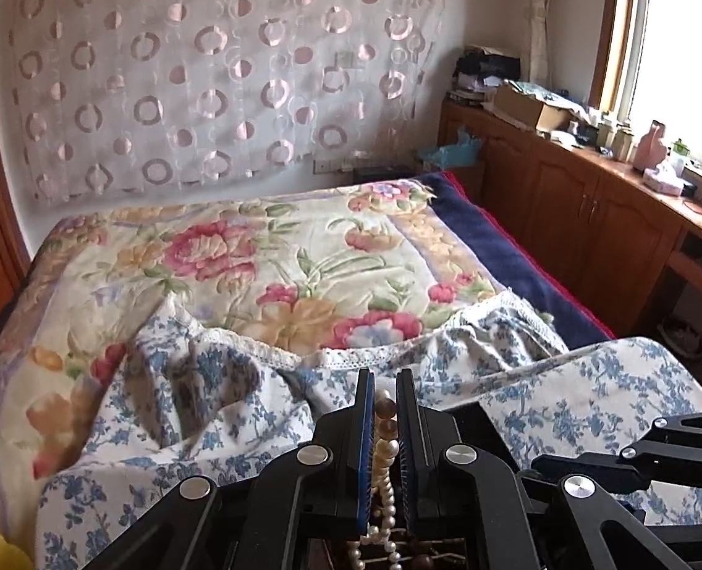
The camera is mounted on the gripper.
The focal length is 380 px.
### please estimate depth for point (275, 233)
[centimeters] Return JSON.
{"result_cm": 109.4}

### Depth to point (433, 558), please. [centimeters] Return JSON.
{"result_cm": 18.5}

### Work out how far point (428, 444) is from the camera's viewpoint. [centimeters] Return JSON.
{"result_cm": 8.4}

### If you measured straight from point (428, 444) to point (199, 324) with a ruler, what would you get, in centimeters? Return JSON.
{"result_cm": 75.5}

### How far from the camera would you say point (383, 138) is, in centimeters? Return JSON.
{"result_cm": 199.8}

